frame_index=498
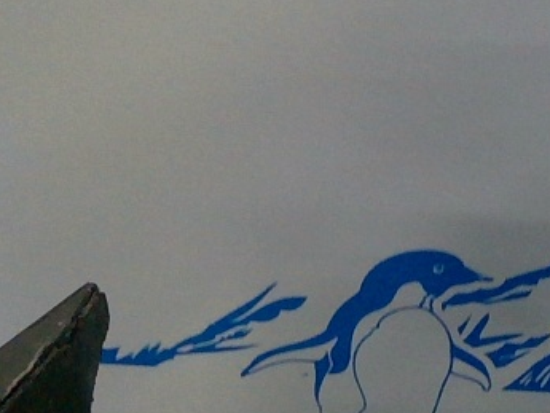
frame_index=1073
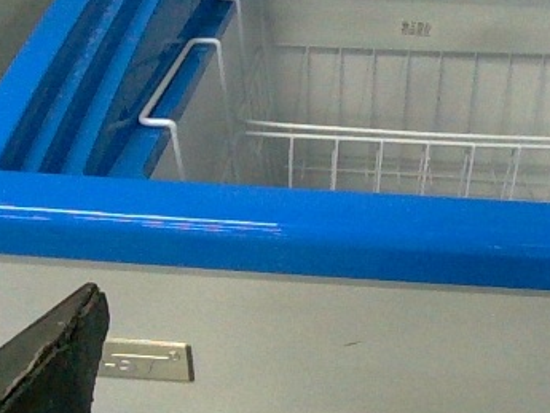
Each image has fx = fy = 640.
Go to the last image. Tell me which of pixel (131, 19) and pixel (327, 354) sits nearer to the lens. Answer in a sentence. That would be pixel (327, 354).
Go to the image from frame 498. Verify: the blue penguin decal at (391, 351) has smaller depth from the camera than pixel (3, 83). No
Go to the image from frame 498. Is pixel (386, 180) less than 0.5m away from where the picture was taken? Yes
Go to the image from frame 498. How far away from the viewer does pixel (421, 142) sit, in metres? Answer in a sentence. That's 0.209m.
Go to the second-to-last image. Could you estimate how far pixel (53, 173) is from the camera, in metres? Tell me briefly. About 0.234m from the camera.
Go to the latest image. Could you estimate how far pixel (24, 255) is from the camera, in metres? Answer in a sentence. The camera is 0.261m from pixel (24, 255).
